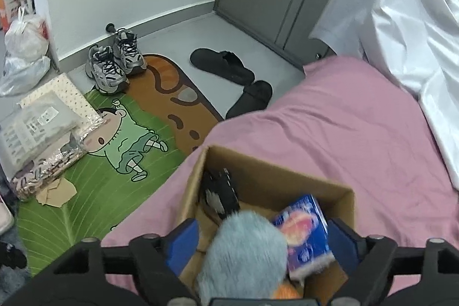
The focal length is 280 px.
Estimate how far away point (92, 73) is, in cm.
91.0
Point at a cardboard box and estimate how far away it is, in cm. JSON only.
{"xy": [266, 187], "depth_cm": 29.4}
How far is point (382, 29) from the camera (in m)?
0.56
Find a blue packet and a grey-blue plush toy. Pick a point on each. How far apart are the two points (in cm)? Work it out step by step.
Blue packet: at (303, 226), depth: about 26.6 cm
Grey-blue plush toy: at (247, 255), depth: about 22.5 cm
Difference across the image: about 5.5 cm
Depth difference = 26.6 - 22.5 = 4.1 cm
Distance = sqrt(difference across the image^2 + depth difference^2) = sqrt(5.5^2 + 4.1^2) = 6.9 cm
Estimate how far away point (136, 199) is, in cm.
75.3
